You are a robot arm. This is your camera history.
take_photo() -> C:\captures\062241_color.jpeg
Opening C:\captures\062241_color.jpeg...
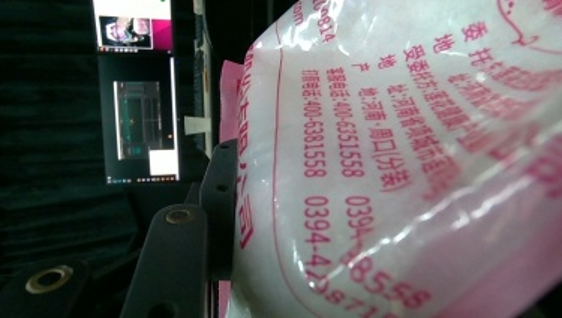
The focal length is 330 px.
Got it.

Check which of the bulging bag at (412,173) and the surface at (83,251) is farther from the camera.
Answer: The surface at (83,251) sits farther back.
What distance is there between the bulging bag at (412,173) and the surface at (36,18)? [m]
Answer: It's about 3.19 m.
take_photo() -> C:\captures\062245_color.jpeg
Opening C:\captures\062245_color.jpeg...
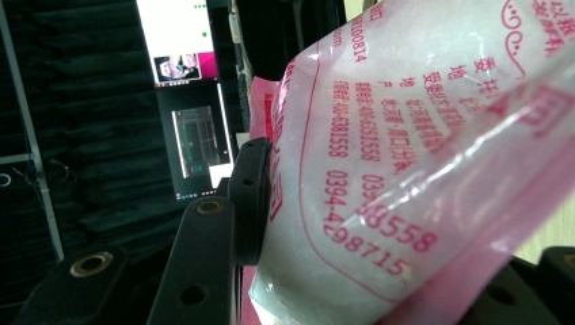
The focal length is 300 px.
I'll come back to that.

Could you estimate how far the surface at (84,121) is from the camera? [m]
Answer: Close to 2.67 m.
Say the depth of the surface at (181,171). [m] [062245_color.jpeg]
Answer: Somewhere near 2.21 m.
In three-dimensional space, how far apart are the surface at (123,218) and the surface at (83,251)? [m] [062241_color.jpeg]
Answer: Roughly 0.44 m.
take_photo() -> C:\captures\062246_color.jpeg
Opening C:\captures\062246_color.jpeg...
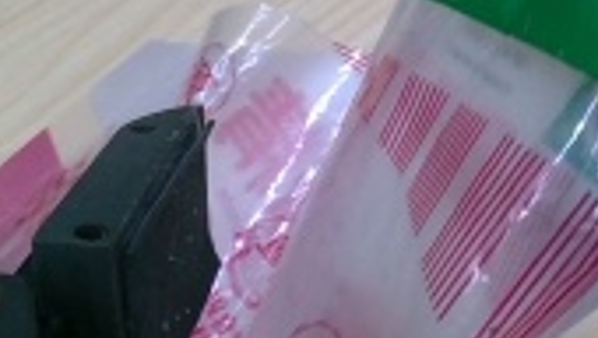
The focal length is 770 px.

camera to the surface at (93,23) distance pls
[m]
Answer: Roughly 0.30 m from the viewpoint.
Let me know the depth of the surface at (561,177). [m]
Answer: The surface at (561,177) sits about 0.08 m away.
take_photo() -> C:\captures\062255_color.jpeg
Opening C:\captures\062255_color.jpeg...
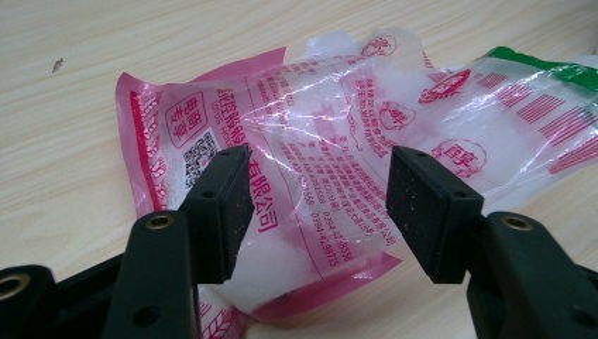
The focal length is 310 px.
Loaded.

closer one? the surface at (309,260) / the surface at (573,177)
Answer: The surface at (309,260) is nearer.
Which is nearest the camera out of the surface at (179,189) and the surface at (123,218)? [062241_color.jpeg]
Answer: That would be the surface at (179,189).
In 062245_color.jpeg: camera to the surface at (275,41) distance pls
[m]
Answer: It's 1.30 m away.
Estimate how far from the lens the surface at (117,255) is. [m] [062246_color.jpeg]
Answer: Roughly 0.08 m from the viewpoint.
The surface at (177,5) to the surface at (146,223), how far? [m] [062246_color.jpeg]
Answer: Looks like 0.23 m.
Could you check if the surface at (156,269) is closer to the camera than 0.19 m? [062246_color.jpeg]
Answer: Yes.
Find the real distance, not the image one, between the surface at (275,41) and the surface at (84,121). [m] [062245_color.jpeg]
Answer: Roughly 2.27 m.
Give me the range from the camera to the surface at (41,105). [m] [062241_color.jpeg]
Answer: Roughly 2.48 m.
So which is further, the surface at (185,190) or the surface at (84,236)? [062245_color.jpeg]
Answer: The surface at (84,236) is further.
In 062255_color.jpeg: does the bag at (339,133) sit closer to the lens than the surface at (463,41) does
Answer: Yes.
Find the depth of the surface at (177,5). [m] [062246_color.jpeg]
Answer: It's about 0.29 m away.
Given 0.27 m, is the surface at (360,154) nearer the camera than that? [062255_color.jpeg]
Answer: Yes.
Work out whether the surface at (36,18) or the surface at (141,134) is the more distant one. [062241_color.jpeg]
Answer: My answer is the surface at (36,18).
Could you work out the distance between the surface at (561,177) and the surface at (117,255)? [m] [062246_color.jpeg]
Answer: That's roughly 0.04 m.
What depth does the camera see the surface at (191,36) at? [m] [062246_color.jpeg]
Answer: Somewhere near 0.28 m.
